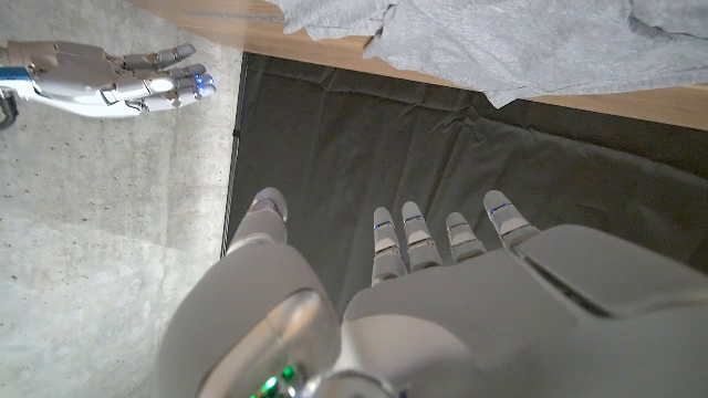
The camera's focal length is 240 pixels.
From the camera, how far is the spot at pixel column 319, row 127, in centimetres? 75
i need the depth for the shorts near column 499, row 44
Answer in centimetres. 28
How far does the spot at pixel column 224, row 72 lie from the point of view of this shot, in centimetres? 91
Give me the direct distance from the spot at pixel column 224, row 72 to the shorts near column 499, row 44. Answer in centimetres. 95
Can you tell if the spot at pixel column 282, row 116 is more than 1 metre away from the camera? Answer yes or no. no
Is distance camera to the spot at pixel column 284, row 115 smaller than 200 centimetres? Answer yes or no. yes
